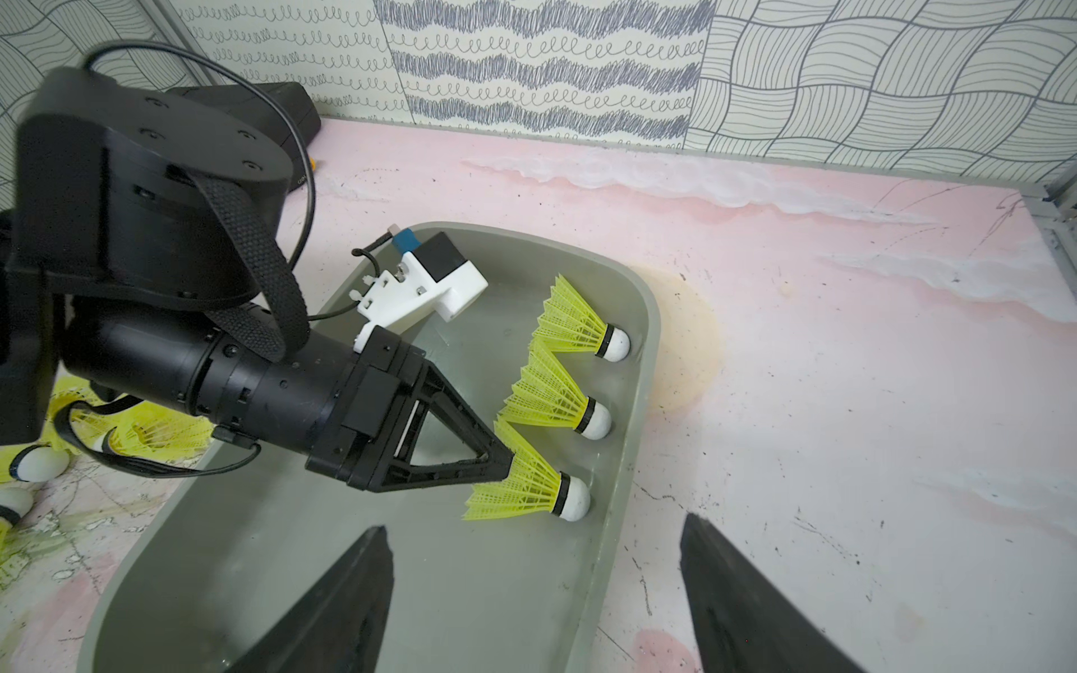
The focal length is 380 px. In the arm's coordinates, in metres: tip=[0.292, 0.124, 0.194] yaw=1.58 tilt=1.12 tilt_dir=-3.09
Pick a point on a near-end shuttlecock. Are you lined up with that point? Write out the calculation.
Near-end shuttlecock: pixel (524, 490)
Spot straight below the gripper: (556, 601)
Gap right in the picture ≈ -0.019 m
Gap up in the picture ≈ 0.051 m
Picture right, in the arm's axes = (cos(yaw), sin(yaw)) = (cos(1.58), sin(1.58)) = (-0.009, 1.000)
Picture up, in the arm's axes = (-sin(yaw), cos(yaw)) = (-1.000, -0.009)
Move = gap right × picture right + gap up × picture up = -0.019 × (-0.009, 1.000) + 0.051 × (-1.000, -0.009) = (-0.051, -0.019) m
Target = tip + move = (0.292, 0.124) + (-0.051, -0.019) = (0.241, 0.105) m
Distance to move = √((-0.051)² + (-0.019)²) = 0.054 m
Lined up (within 0.02 m)? 0.054 ≥ 0.02, so no
